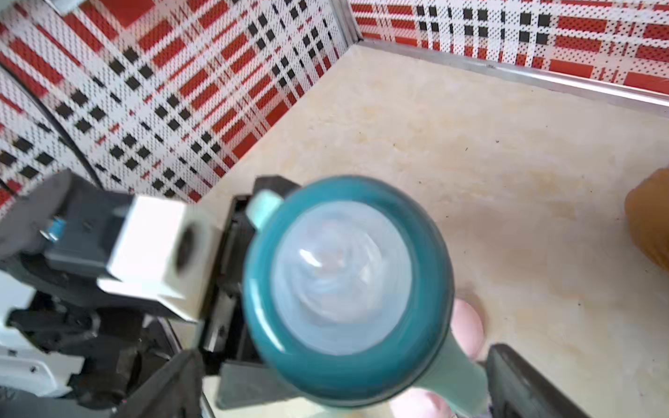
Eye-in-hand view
Q1. Work out which of the spot at pixel (x=608, y=410) and the spot at pixel (x=362, y=64) is closer to the camera. Answer in JSON.
A1. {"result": "spot at pixel (x=608, y=410)"}

Q2. Work out which of the spot at pixel (x=122, y=366) and the spot at pixel (x=198, y=166) is closer to the camera. Answer in JSON.
A2. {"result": "spot at pixel (x=122, y=366)"}

Q3. Work out which of the spot at pixel (x=241, y=338) and the spot at pixel (x=123, y=389) is closer to the camera. Answer in JSON.
A3. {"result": "spot at pixel (x=241, y=338)"}

Q4. Can you tell how far the spot at pixel (x=12, y=322) is from the camera (m)? Answer in JSON.
A4. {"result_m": 0.237}

Q5. Please determine how far apart the spot at pixel (x=123, y=389) and the spot at pixel (x=241, y=338) are. Answer in m. Answer in JSON.
A5. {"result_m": 0.339}

Q6. How much distance lies between the spot at pixel (x=198, y=166) and the spot at pixel (x=362, y=64), point to point (m)? Answer in JSON.
A6. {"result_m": 0.452}

Q7. Please compute the straight-line distance between the spot at pixel (x=608, y=410) and the spot at pixel (x=122, y=366). Answer in m. Answer in JSON.
A7. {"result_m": 0.552}

